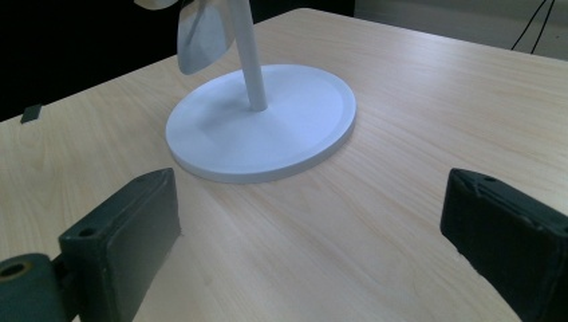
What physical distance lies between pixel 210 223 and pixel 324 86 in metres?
0.203

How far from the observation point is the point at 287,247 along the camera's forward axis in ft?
0.667

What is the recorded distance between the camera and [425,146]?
26.1cm

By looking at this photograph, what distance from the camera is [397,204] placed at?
0.718 ft

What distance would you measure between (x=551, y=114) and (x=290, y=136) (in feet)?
0.810

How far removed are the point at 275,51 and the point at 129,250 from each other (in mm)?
439

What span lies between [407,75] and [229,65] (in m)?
0.256

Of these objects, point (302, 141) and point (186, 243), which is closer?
point (186, 243)

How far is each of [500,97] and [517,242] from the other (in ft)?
1.001

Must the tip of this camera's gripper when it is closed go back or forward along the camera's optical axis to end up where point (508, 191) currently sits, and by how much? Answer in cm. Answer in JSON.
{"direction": "back", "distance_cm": 3.9}

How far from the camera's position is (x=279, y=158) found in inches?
10.08

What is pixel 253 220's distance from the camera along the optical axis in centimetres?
22.4

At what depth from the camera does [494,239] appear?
71 millimetres

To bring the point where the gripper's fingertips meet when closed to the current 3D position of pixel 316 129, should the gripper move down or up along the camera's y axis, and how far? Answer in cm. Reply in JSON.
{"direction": "up", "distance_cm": 3.6}

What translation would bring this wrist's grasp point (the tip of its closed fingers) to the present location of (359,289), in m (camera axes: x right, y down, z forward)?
(0.038, 0.072, 0.064)

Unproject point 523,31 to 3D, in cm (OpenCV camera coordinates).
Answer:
(92.2, -49.5, 111.2)

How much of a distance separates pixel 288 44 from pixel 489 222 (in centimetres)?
45.1

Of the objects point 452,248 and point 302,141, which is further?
point 302,141

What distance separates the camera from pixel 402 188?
0.753 feet

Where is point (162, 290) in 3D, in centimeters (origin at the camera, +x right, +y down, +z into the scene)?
(-8.0, 8.6, 19.1)

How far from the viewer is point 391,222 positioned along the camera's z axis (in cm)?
20.8

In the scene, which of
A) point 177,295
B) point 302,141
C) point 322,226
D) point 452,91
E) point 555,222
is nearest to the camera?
point 555,222

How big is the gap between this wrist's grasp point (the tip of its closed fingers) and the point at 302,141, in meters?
0.160

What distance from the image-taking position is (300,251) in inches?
7.87

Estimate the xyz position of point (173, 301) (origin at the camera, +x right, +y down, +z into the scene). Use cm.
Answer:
(-7.0, 9.0, 18.5)

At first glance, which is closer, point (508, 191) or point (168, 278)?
point (508, 191)

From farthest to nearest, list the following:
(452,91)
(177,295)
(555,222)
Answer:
(452,91) > (177,295) > (555,222)
